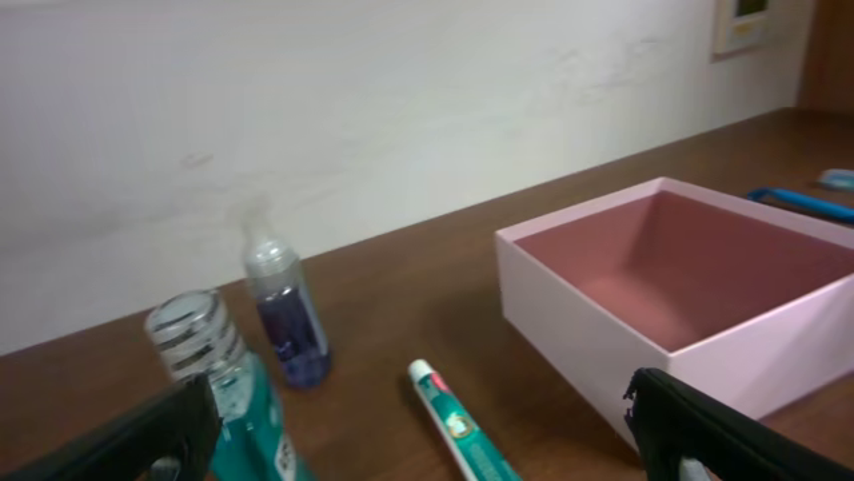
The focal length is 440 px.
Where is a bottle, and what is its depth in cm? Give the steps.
Position in the image: (271, 259)
Edges: (256, 306), (307, 289)
Size in the image = sqrt((307 - 256)**2 + (306 - 289)**2) = 54 px
True size ~ 4.2 cm
Depth = focal length * true size / size in the image = 440 * 4.2 / 54 = 34.2 cm
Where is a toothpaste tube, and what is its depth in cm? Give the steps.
Position in the image: (487, 456)
Edges: (443, 439), (470, 417)
Size in the image = sqrt((470 - 443)**2 + (439 - 417)**2) = 35 px
True size ~ 2.3 cm
Depth = focal length * true size / size in the image = 440 * 2.3 / 35 = 28.9 cm
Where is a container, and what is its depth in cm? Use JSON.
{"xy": [674, 278], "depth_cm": 42.7}
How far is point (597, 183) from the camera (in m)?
0.686
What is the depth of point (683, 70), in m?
0.756
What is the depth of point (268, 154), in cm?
56.0
